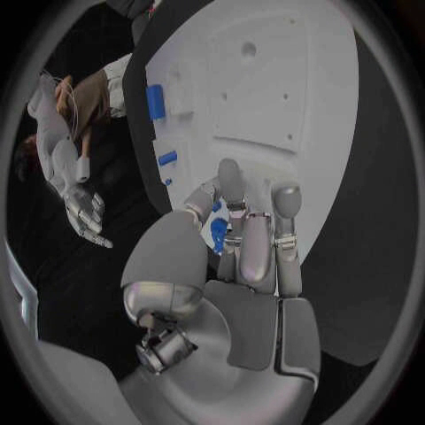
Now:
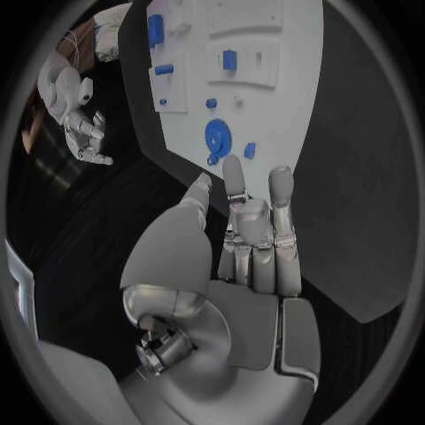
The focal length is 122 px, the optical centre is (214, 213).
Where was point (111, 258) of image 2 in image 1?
[119, 299]
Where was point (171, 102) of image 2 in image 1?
[176, 184]
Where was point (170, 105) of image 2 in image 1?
[175, 186]
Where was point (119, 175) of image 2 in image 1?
[127, 213]
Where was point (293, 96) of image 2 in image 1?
[299, 226]
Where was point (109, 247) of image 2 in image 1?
[117, 288]
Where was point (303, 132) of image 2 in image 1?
[304, 255]
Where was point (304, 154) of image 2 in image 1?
[303, 267]
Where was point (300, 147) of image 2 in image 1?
[300, 264]
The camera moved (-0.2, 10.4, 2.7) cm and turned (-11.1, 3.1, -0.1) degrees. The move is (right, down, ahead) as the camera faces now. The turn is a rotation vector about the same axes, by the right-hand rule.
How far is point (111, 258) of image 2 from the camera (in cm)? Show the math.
In image 1: (119, 299)
Lens distortion: too large to triangulate
Depth by eye ≈ 55.6 cm
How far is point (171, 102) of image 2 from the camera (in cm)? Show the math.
In image 1: (176, 184)
Lens distortion: too large to triangulate
Depth by eye ≈ 23.1 cm
